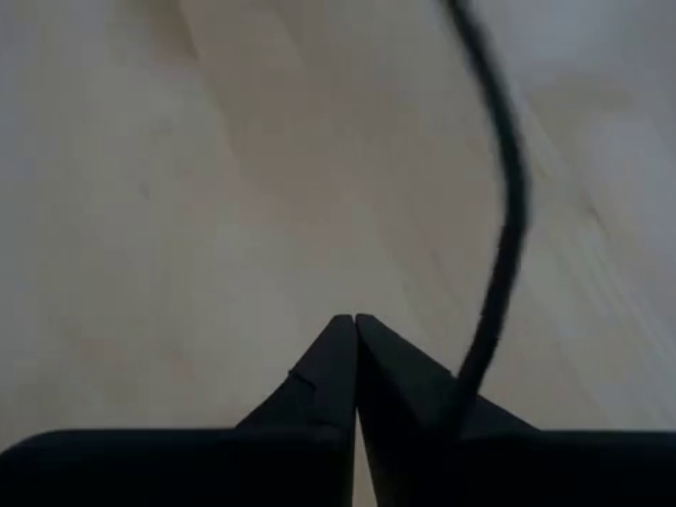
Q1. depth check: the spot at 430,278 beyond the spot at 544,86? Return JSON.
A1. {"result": false}

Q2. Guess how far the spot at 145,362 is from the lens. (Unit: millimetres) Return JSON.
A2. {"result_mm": 163}

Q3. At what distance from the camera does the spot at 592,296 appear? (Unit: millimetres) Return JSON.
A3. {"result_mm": 177}

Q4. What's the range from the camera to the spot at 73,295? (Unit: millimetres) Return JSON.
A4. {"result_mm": 170}

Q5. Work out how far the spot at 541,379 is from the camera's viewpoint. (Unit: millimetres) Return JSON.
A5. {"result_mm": 167}

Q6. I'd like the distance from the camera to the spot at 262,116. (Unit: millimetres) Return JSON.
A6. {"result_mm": 197}

